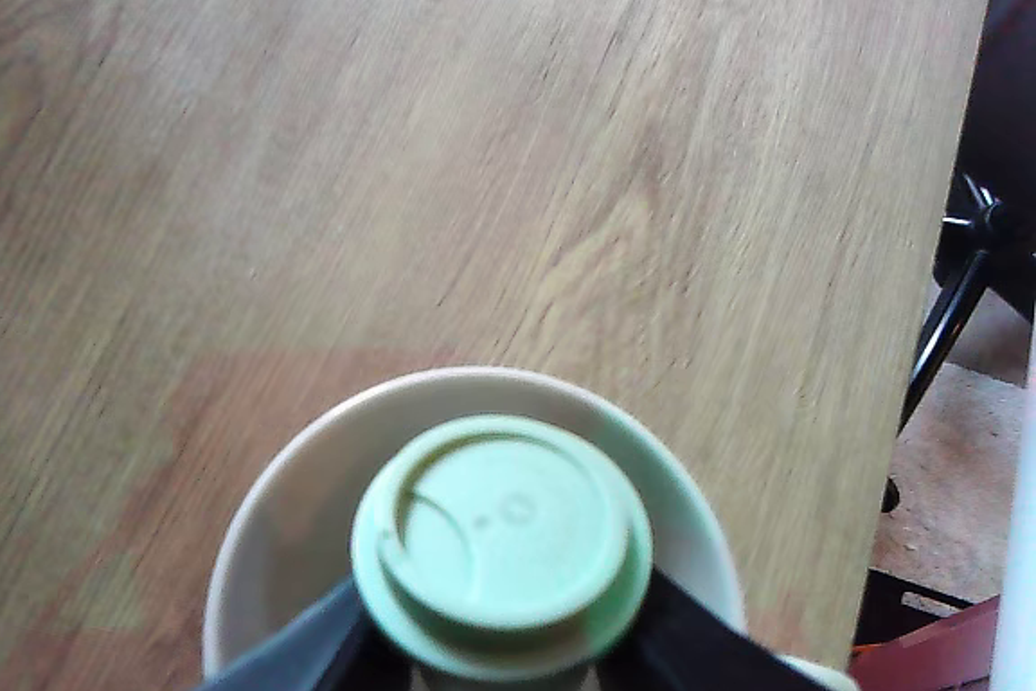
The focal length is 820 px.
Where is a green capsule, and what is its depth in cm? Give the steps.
Position in the image: (499, 537)
Endpoints: (397, 453), (598, 654)
Apparent size = √((598 - 397)² + (654 - 453)²) = 284 px
Physical size ≈ 3.3 cm
Depth = focal length × physical size / apparent size = 820 × 3.3 / 284 = 9.5 cm
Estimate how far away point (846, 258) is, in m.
0.24
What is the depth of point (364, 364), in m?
0.23
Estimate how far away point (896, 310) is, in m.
0.23
